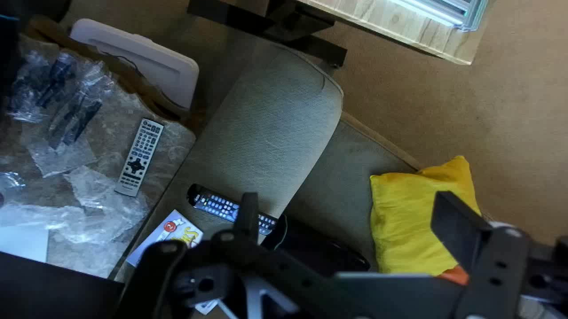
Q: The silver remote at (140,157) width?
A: roughly 0.052m
